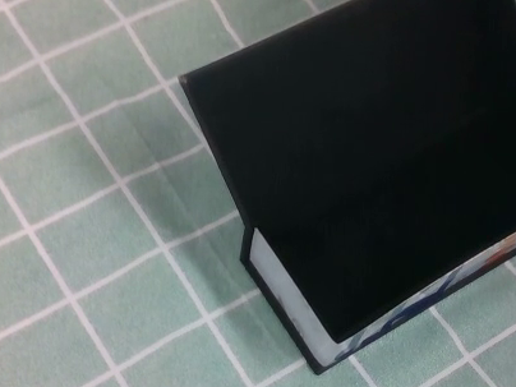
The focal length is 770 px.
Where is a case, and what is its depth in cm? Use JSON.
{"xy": [395, 169], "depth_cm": 33.7}
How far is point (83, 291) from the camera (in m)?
0.346
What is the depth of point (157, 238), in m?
0.359
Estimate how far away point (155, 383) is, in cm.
33.4
